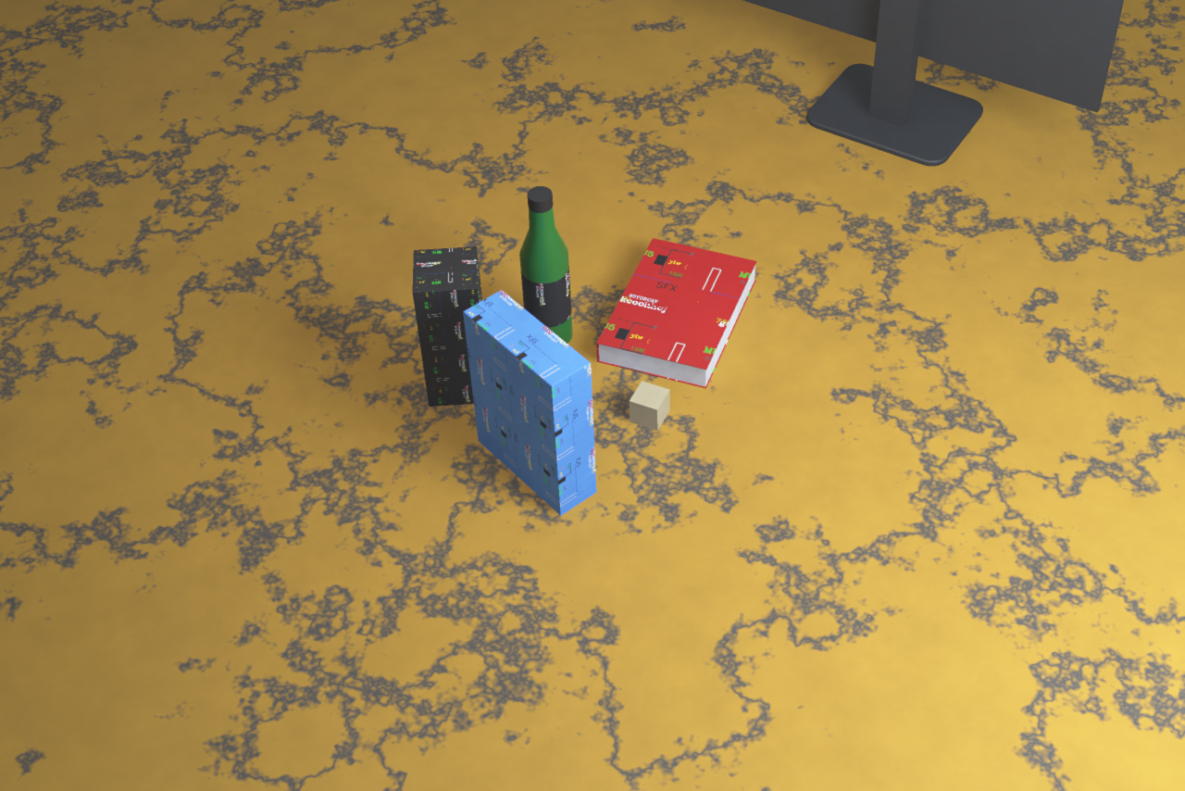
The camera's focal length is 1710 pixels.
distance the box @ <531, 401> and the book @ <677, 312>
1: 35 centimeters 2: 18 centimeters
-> 1
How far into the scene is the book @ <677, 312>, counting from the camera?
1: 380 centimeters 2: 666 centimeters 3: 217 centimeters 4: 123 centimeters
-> 3
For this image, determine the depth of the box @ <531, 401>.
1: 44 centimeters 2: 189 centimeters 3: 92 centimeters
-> 2
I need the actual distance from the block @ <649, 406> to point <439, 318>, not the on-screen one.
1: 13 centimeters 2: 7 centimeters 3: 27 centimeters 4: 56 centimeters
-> 3
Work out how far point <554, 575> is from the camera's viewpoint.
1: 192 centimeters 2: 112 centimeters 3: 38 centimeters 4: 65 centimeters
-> 1
